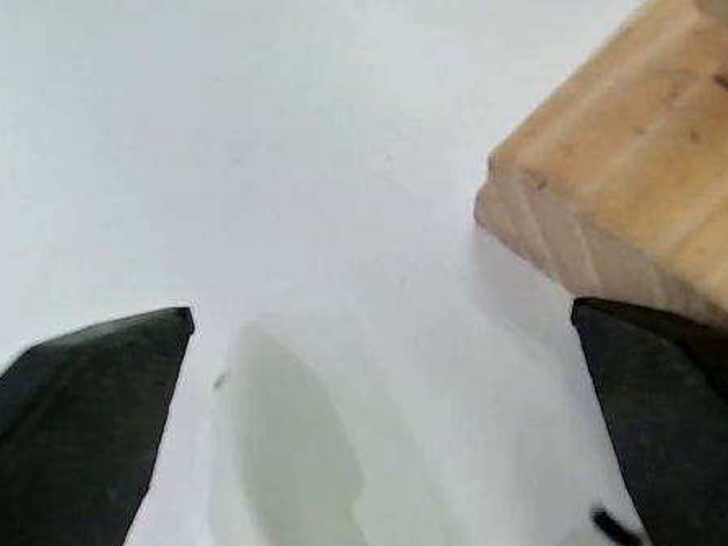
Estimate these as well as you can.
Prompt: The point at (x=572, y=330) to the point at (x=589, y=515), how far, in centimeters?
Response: roughly 4 cm

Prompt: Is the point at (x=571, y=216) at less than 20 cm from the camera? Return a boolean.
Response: true

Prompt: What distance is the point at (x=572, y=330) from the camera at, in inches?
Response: roughly 4 in

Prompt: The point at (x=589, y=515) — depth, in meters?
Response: roughly 0.09 m

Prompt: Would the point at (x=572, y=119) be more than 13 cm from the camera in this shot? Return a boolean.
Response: false

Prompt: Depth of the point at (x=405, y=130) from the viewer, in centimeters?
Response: roughly 13 cm

